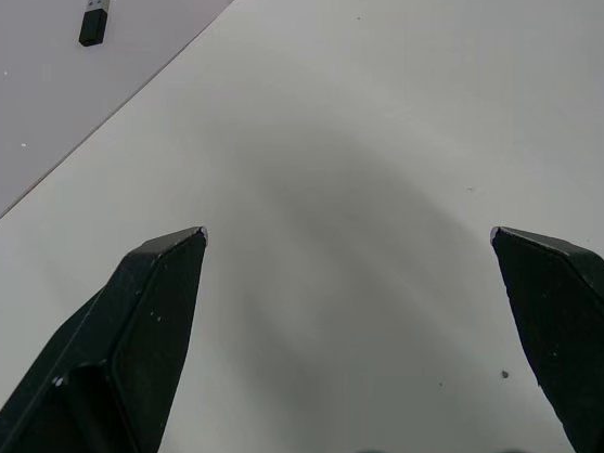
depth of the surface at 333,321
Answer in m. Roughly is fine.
about 0.15 meters
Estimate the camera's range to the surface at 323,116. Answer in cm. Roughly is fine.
about 19 centimeters
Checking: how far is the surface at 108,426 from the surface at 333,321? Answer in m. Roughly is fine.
about 0.10 meters
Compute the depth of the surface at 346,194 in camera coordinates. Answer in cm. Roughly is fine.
about 17 centimeters
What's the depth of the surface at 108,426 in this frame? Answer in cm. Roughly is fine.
about 6 centimeters
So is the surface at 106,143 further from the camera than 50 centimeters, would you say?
no
